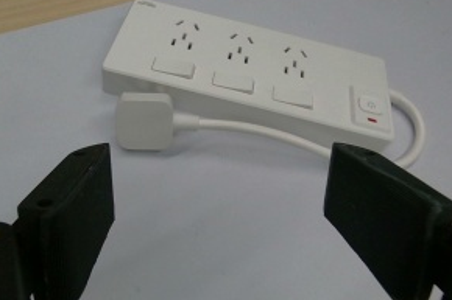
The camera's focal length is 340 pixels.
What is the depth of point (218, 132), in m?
0.25
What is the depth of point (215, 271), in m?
0.20
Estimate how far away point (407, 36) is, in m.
0.34
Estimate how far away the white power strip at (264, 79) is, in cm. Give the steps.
True span ≈ 21.0 cm
Edges: (113, 42), (390, 111)
Apparent span = √((390 − 113)² + (111 − 42)²) = 285 px
Distance = focal length × true span / apparent span = 340 × 21.0 / 285 = 25.1 cm
